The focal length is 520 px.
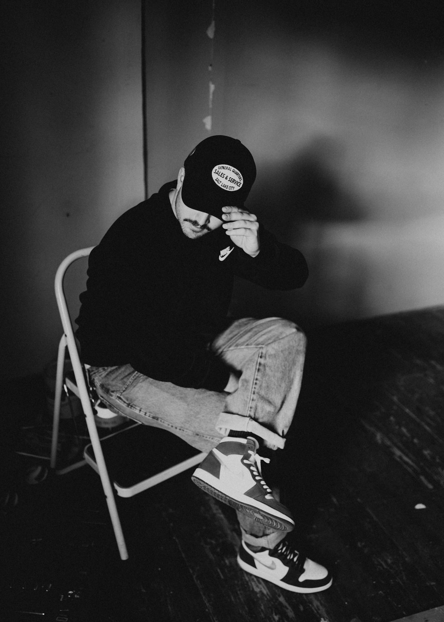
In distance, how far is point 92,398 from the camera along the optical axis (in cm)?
167

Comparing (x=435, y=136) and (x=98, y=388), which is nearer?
(x=98, y=388)

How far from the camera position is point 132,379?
1.60 meters

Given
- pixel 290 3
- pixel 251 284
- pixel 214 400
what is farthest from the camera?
pixel 251 284

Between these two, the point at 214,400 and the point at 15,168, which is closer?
the point at 214,400

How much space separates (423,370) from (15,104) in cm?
232

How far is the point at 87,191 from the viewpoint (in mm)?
2221

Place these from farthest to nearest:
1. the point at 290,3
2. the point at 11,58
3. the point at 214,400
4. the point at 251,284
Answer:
the point at 251,284 > the point at 290,3 > the point at 11,58 > the point at 214,400

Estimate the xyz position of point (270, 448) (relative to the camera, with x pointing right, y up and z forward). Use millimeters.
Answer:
(140, -394, 1485)

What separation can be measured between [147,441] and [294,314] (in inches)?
51.2

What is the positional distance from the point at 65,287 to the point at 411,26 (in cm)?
210

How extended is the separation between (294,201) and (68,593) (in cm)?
199

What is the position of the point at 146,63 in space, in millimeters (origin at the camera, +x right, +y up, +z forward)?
(-309, 1013, 2115)

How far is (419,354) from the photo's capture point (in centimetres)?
292

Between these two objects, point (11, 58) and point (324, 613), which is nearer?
point (324, 613)

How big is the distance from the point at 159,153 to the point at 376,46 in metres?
1.20

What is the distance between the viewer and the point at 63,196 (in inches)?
86.4

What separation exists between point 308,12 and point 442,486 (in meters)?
2.11

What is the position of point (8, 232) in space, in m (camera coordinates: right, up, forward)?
(-0.90, 0.33, 2.18)

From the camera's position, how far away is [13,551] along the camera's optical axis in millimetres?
1692

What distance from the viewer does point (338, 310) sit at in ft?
10.3

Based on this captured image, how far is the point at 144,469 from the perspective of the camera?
1826 millimetres

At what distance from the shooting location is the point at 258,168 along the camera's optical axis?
8.34ft
